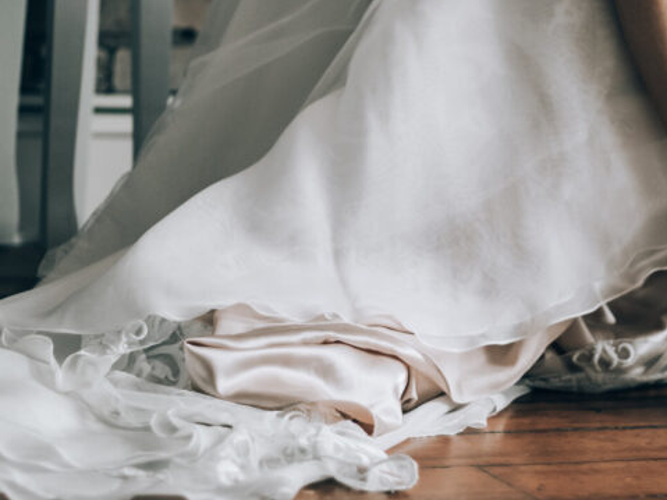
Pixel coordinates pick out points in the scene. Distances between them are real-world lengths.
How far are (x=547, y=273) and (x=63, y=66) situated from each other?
2.42 ft

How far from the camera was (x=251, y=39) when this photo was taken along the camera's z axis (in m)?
1.21

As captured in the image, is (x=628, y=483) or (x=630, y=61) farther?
(x=630, y=61)

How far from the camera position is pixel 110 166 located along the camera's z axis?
202cm

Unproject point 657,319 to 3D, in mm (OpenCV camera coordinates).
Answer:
(284, 61, 1210)

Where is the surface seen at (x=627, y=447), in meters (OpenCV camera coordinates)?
(0.21, 0.14, 0.99)

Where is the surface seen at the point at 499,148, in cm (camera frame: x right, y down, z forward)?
(13, -8, 108)

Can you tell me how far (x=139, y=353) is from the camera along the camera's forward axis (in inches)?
40.4

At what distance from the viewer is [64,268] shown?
123 cm

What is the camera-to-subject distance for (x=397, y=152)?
105 cm

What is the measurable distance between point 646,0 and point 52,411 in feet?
1.75

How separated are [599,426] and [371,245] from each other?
0.22 meters

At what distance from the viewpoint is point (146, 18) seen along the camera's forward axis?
5.12ft

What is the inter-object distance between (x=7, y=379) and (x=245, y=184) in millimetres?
236

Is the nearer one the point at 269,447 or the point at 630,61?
the point at 269,447

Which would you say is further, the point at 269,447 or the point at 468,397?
the point at 468,397

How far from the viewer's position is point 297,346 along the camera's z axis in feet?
3.21

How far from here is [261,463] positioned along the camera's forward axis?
86 centimetres

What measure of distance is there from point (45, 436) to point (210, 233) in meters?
0.23

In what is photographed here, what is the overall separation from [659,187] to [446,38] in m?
0.20

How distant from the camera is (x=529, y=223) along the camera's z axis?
1.06 meters
